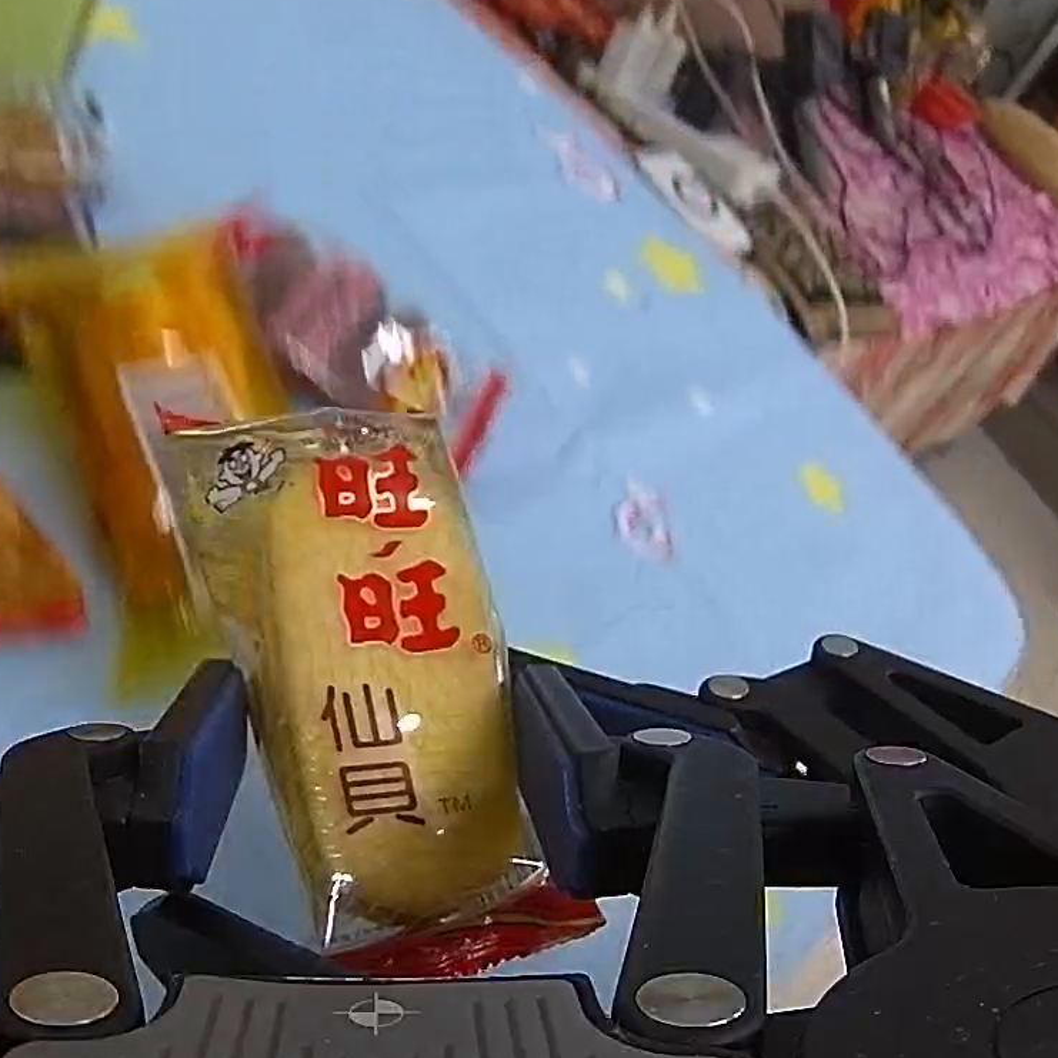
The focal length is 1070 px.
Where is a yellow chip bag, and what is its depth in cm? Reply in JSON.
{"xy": [331, 553], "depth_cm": 14.7}
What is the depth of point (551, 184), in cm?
48.9
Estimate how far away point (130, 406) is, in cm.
22.3
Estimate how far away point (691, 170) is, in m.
0.782
